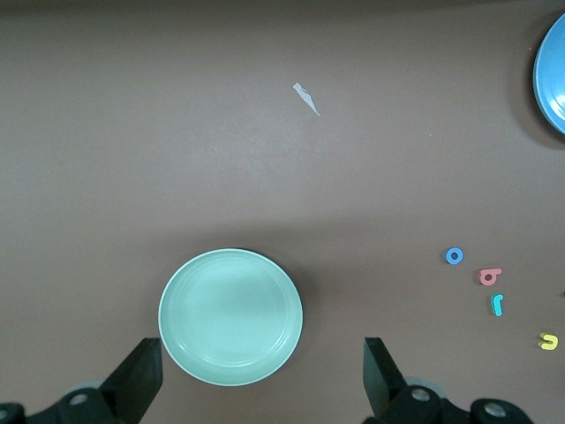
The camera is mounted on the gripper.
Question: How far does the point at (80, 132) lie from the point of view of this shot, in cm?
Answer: 46.4

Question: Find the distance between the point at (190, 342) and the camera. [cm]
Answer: 49.0

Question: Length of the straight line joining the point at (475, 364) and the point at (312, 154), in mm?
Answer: 406

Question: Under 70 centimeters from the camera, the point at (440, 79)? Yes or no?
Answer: Yes.

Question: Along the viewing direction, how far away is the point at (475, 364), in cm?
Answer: 52.1

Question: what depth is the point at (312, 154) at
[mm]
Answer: 480

